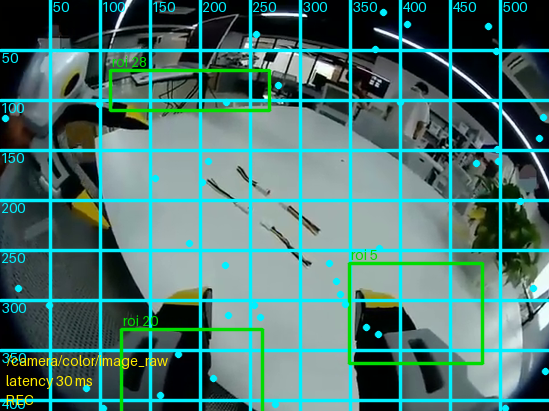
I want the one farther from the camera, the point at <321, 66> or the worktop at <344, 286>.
It would be the point at <321, 66>.

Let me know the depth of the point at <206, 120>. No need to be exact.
It's about 534 mm away.

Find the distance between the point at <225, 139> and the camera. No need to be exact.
Around 460 mm.

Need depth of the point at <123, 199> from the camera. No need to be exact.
228 mm, roughly.

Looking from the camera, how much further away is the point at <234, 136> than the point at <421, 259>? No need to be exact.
My estimate is 170 mm.

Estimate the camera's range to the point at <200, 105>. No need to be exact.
Roughly 728 mm from the viewpoint.

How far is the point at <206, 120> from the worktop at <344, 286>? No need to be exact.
approx 585 mm

